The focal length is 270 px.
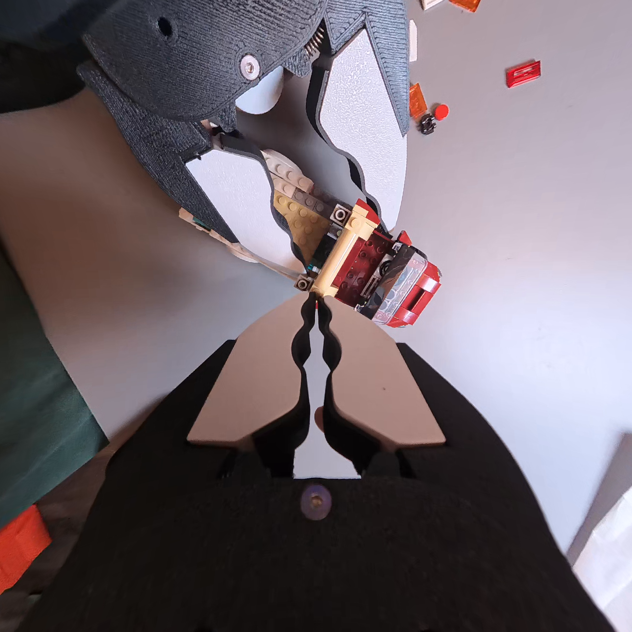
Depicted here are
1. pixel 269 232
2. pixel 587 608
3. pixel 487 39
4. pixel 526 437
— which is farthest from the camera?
pixel 526 437

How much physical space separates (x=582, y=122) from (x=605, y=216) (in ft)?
0.202

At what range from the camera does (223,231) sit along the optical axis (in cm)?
12.4

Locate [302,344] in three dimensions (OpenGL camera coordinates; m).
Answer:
(-0.005, -0.011, -0.101)

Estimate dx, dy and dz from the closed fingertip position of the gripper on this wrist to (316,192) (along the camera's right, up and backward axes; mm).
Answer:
(1, 73, -31)

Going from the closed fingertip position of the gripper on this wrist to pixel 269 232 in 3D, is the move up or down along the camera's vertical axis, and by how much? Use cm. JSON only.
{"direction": "up", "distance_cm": 3.3}

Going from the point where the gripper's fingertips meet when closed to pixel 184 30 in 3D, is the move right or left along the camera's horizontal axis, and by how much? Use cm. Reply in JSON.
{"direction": "left", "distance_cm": 3.6}

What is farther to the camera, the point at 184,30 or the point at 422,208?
the point at 422,208

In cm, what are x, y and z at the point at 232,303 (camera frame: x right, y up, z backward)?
(-7.0, 1.1, -22.4)

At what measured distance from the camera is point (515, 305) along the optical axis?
0.201 meters

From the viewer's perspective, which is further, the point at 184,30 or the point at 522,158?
the point at 522,158

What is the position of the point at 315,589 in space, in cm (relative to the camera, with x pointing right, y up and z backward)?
(0.0, -4.1, -4.0)

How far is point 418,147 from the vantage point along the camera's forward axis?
0.581 feet

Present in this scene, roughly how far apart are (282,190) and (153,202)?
0.109 meters

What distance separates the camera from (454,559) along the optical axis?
0.043 meters

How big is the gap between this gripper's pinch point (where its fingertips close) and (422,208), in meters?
0.111

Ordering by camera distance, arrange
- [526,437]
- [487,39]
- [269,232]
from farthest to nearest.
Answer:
[526,437] → [487,39] → [269,232]

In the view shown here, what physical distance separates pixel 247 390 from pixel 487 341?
0.206 m

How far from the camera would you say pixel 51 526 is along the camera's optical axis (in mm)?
1583

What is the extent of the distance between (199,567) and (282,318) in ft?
0.252

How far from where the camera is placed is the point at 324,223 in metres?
0.178

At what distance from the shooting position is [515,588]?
0.131 ft

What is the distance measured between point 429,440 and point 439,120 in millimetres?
194

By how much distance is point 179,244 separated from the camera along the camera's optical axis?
0.214 m

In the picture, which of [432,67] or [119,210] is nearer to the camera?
[432,67]

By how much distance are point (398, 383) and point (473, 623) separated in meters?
0.048

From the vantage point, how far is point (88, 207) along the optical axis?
212 millimetres
